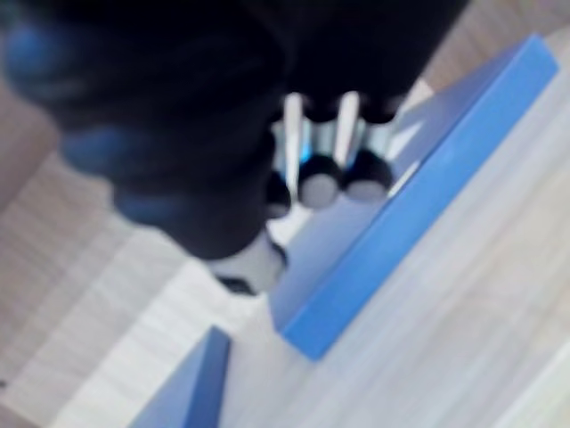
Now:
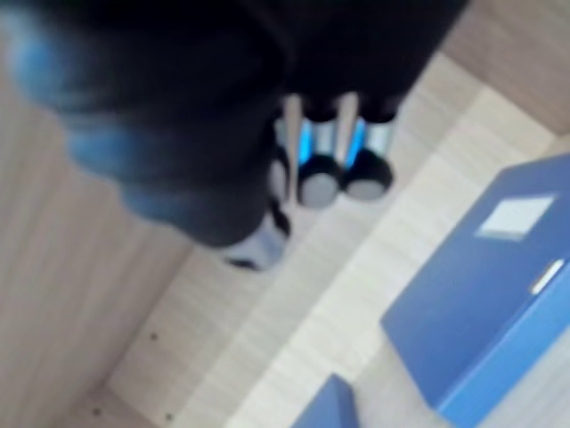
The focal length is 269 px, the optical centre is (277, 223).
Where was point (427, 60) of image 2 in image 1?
on the gripper
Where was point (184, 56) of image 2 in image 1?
on the gripper
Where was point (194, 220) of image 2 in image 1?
on the gripper
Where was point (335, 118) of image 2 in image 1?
on the gripper
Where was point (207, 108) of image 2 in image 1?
on the gripper
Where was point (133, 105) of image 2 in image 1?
on the gripper
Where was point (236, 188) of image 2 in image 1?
on the gripper
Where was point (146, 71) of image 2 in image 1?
on the gripper
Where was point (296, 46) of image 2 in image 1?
on the gripper
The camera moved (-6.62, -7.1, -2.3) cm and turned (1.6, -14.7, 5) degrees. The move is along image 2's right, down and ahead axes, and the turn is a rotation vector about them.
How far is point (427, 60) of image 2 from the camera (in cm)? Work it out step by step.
Match in image 1: it moves with the camera, so can't triangulate
Estimated depth: about 9.3 cm
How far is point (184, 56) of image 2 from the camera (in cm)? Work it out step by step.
Match in image 1: it moves with the camera, so can't triangulate
Estimated depth: about 4.3 cm
